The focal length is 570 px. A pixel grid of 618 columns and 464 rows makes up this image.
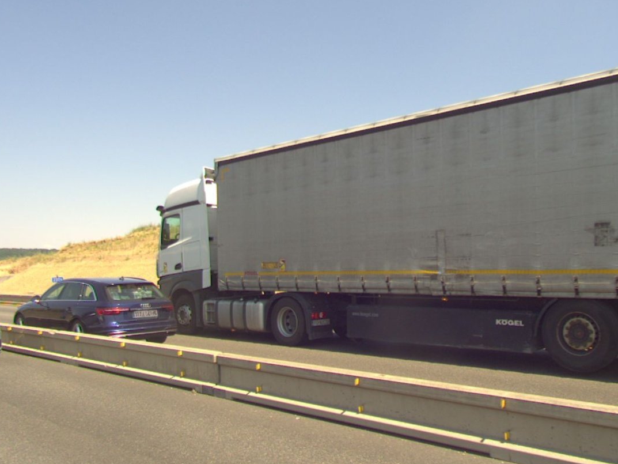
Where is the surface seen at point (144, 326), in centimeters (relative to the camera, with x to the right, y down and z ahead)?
(-285, 159, 1008)

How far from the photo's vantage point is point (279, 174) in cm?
1169

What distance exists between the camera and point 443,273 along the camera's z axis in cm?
894

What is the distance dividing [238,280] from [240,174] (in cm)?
254

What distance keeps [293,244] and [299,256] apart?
0.28 meters

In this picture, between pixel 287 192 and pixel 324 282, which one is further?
pixel 287 192

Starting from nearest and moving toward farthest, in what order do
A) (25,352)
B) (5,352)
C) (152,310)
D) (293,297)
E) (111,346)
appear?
1. (111,346)
2. (152,310)
3. (25,352)
4. (5,352)
5. (293,297)

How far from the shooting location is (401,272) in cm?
953

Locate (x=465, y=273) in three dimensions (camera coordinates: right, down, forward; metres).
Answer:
(2.40, 0.61, 8.67)

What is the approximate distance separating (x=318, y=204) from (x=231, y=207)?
320 centimetres

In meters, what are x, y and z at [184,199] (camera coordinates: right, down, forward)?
(-3.01, -0.75, 14.21)

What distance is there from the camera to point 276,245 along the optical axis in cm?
1168

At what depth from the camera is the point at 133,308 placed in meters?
10.1

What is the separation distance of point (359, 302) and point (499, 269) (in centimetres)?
351

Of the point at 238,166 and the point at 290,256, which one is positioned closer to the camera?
the point at 290,256

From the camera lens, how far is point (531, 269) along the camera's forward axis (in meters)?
7.95

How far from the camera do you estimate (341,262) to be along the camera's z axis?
1048 cm

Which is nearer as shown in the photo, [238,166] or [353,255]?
[353,255]

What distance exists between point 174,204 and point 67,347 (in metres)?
4.92

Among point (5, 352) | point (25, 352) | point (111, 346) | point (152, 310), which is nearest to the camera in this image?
point (111, 346)

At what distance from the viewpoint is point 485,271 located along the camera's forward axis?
8.43 m

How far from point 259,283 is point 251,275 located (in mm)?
297

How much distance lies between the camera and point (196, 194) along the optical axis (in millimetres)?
13805
